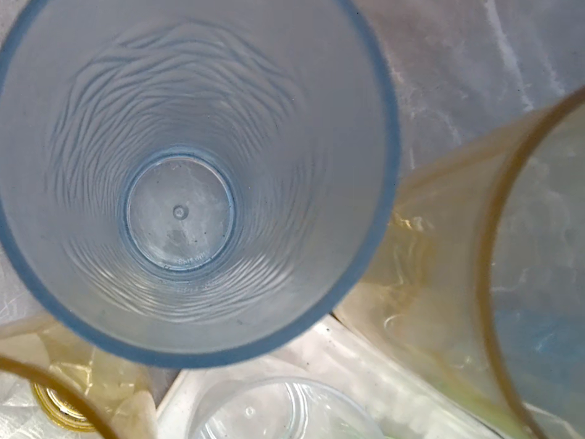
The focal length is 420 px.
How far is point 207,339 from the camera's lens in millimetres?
86

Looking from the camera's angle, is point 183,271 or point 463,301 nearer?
point 463,301

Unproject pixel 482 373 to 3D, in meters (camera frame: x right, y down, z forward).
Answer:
(0.035, 0.029, 0.096)

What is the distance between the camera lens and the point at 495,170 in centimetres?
9.9

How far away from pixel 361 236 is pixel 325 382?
14.9cm

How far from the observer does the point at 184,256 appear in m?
0.213

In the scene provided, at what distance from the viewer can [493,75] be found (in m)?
0.265

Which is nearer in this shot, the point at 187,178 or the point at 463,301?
the point at 463,301

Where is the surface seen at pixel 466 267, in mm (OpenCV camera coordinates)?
(32, 9, 96)

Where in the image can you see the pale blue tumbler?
(186, 147)

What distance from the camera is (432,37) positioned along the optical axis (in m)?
0.257

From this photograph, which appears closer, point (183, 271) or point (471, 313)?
point (471, 313)

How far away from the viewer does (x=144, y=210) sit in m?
0.210

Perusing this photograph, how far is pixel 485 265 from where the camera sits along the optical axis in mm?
94

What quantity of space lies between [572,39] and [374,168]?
0.766 ft

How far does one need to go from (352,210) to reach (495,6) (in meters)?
0.218

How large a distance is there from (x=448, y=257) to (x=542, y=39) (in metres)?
0.215

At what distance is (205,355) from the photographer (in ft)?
0.259
